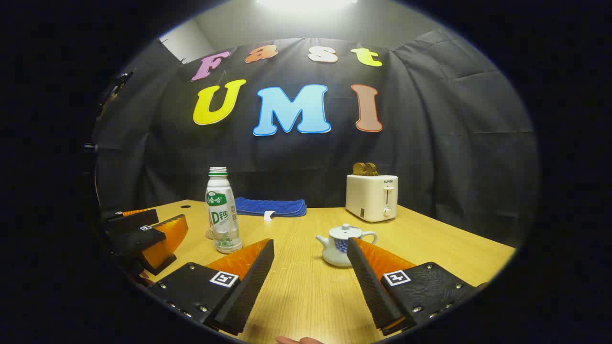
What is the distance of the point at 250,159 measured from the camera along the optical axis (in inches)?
26.00

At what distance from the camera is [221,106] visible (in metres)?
0.617

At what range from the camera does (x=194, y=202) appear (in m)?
0.661

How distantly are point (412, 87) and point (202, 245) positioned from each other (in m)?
1.179

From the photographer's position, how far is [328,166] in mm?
664

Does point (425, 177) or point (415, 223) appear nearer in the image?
point (415, 223)

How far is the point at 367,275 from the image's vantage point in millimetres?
75

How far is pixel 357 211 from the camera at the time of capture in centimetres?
49.1

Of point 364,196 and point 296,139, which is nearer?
point 364,196

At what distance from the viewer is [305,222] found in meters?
0.469

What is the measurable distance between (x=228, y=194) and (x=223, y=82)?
833 millimetres

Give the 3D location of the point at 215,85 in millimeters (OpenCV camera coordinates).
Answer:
(-541, -605, 620)

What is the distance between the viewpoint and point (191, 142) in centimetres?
61.3

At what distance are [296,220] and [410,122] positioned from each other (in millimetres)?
757

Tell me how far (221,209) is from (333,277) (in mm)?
230

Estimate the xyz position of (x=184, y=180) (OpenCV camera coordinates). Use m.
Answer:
(-0.654, 0.030, 0.620)

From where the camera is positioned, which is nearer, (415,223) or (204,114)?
(415,223)
